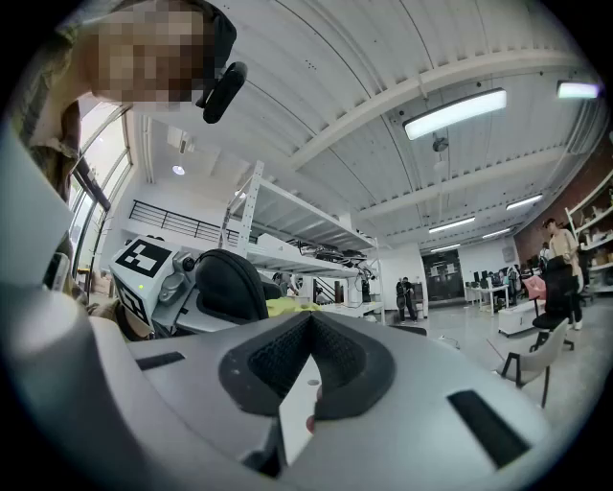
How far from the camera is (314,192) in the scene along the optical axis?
106.54 inches

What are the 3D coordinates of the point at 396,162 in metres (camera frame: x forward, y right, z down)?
(1.967, 1.378, -1.260)

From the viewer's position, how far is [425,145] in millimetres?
1549

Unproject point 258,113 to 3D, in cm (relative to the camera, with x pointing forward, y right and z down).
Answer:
(133.3, -61.5, -150.4)

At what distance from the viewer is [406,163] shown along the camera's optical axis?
1.944 metres

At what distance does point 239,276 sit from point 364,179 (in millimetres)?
2776

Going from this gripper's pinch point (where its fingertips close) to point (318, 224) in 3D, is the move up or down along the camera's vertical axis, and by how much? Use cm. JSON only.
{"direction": "up", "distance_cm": 21.6}

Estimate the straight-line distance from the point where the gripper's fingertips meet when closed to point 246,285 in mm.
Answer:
65

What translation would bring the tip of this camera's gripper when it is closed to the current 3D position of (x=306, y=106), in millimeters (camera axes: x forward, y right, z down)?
(1177, -40, -1556)

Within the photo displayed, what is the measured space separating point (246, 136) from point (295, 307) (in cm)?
210.1

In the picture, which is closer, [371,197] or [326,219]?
[326,219]

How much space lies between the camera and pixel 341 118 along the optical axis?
4.487 feet

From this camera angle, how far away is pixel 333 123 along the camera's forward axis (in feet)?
4.756

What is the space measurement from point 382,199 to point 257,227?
2.764 metres

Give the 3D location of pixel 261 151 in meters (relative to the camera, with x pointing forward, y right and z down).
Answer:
(1.852, -0.698, -1.288)

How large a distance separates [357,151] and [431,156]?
4.077 ft

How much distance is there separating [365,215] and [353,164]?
61.58 inches

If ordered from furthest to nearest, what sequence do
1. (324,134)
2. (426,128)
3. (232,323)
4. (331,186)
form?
(331,186) → (324,134) → (426,128) → (232,323)

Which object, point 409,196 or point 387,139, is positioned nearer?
point 387,139

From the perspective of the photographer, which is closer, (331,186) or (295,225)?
(295,225)

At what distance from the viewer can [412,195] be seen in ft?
8.635

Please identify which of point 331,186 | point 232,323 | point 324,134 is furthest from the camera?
point 331,186

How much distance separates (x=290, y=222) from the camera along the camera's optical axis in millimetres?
1412

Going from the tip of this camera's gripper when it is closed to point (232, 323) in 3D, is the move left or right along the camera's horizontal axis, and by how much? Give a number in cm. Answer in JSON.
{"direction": "left", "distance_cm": 7.6}

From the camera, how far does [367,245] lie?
6.940 feet

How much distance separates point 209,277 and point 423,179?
3.315 m

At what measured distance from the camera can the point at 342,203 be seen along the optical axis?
3092 millimetres
